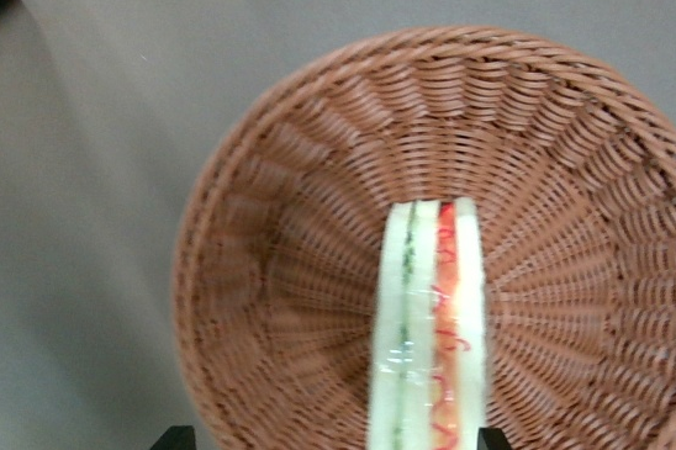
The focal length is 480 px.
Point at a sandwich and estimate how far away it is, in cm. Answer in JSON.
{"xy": [426, 354], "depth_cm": 21.6}
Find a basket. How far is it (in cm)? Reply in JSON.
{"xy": [274, 215], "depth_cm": 28.5}
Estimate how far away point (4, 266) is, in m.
0.319
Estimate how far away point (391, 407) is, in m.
0.204
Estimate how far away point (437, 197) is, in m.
0.281
